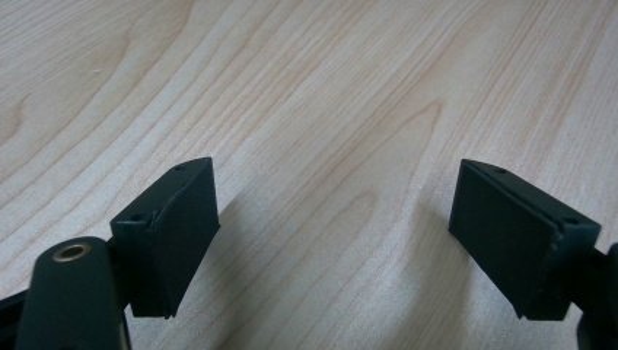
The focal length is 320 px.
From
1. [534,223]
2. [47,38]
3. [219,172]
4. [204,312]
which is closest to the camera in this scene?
[534,223]

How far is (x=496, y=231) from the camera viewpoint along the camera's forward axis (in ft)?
0.235

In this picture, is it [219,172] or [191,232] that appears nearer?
[191,232]

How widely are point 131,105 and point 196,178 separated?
7.2 centimetres

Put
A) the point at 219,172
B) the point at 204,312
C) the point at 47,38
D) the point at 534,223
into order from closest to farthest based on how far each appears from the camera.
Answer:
the point at 534,223, the point at 204,312, the point at 219,172, the point at 47,38

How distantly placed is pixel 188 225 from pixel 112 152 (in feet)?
0.216

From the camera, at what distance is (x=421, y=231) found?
0.109m

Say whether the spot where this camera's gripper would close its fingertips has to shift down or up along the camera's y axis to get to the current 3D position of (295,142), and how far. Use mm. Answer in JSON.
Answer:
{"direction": "up", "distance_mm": 20}

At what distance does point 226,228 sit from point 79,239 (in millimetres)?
48

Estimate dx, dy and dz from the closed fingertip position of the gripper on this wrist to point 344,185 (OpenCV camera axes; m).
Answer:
(0.003, -0.004, 0.002)

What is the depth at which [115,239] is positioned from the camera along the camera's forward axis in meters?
0.062

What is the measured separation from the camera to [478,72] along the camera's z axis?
0.140 m

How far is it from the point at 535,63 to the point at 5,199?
22.1 centimetres

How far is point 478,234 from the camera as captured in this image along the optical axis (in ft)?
0.256

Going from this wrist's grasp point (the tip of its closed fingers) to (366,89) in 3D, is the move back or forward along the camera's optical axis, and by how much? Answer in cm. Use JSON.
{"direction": "forward", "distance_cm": 2.2}

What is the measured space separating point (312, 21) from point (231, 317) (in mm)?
133

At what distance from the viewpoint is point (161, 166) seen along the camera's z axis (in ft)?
0.385

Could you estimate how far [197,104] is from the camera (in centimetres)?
13.0

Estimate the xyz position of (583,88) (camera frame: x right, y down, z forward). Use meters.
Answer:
(0.120, -0.038, 0.137)

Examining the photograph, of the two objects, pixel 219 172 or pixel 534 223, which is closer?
pixel 534 223

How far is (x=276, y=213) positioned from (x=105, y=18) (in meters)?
0.132

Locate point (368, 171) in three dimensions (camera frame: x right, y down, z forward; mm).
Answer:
(22, -1, 118)

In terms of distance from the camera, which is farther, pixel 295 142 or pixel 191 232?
pixel 295 142

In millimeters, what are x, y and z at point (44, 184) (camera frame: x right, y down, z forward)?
(-96, 3, 113)

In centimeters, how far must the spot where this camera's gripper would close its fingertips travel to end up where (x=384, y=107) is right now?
4.5

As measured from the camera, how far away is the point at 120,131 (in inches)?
4.87

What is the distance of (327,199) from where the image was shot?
0.371ft
